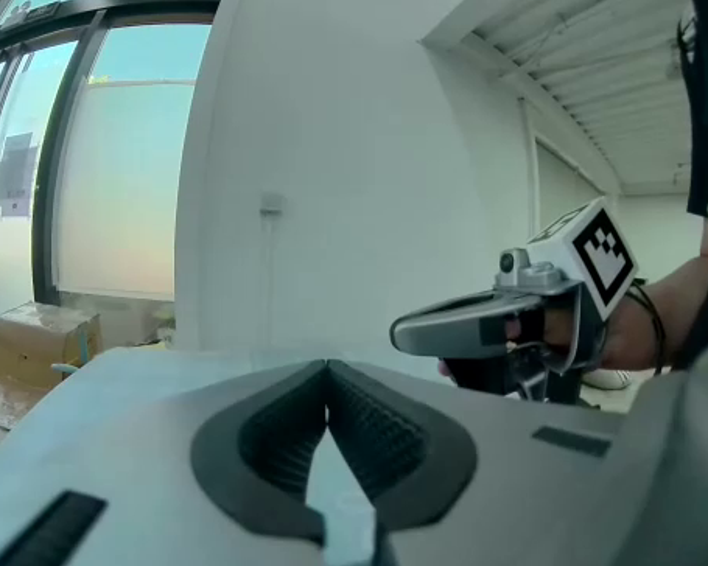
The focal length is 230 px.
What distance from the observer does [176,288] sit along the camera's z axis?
2.512ft

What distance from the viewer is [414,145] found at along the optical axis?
1.099 metres

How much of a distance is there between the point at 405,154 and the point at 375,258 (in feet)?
1.846

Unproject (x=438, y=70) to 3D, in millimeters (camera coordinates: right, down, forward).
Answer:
(573, -1301, 1091)

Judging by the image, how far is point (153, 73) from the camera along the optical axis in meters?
0.731

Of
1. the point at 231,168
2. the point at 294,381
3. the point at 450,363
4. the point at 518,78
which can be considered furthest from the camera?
the point at 518,78

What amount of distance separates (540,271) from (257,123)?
41.05 inches

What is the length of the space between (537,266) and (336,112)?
1.076 m

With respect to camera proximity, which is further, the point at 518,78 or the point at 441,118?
the point at 518,78

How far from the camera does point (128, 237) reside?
0.903 metres

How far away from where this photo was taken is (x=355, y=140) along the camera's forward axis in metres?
0.963

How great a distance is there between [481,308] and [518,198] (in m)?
1.962

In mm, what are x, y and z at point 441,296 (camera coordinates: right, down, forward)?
(498, 82, 1332)

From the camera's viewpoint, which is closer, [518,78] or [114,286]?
[114,286]

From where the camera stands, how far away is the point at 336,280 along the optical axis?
1.048 metres

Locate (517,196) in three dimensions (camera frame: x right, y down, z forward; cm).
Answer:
(127.9, -62.2, 156.7)

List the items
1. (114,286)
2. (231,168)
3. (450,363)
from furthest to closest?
(114,286), (231,168), (450,363)

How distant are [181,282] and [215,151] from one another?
54.0 cm

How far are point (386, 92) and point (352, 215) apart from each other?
70.3cm

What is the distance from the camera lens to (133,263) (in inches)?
37.08

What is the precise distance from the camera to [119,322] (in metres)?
1.101

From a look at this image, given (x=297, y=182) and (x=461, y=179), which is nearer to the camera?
(x=297, y=182)

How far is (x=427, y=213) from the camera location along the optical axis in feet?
3.929
